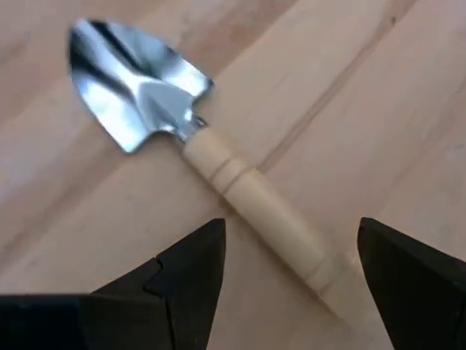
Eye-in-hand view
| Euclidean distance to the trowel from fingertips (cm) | 9 |
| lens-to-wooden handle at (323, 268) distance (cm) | 11 |
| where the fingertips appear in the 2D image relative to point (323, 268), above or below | above |
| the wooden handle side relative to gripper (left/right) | right |
